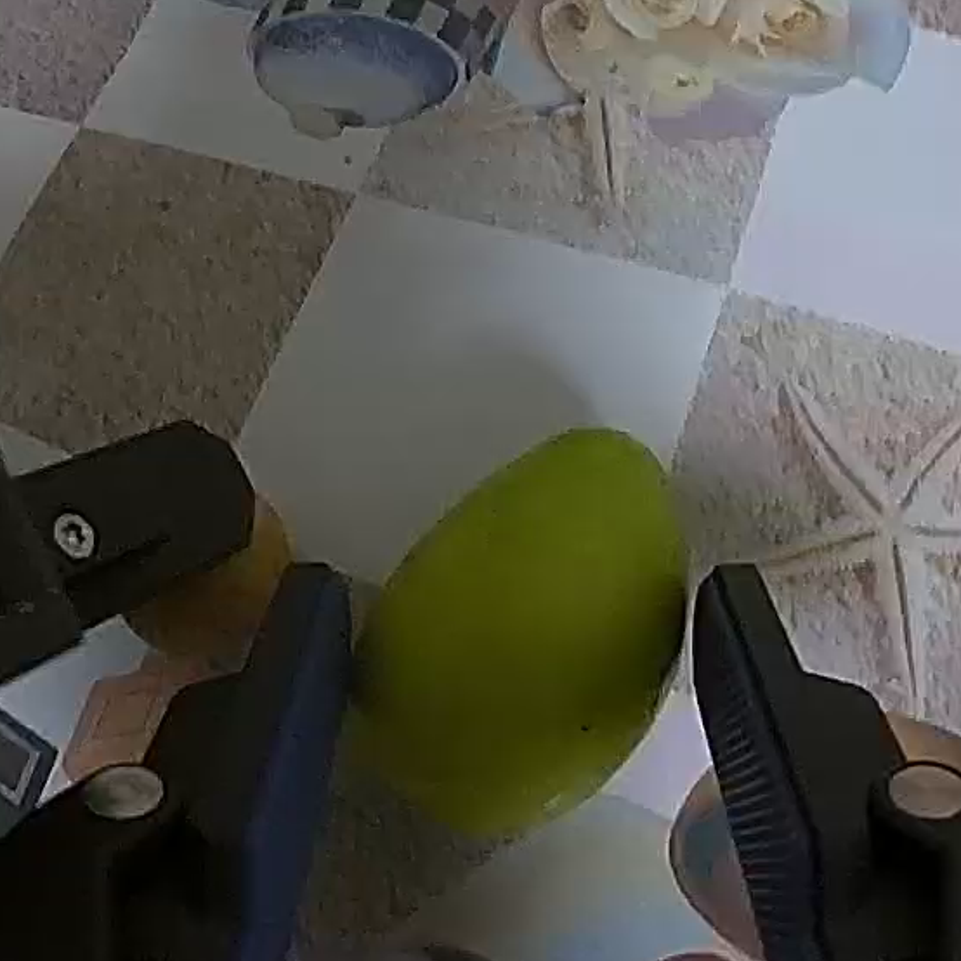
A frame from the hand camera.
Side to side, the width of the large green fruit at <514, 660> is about 4.7 centimeters.
